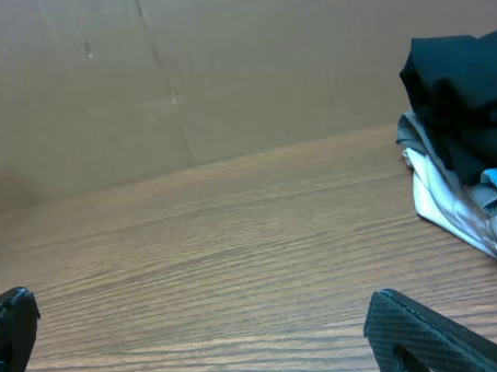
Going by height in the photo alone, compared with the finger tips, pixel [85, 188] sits higher.
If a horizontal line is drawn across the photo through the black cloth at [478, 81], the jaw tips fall below it.
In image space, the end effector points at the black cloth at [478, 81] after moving up.
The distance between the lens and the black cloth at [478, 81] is 25 cm.
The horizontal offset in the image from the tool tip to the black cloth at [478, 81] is 19 cm to the right.
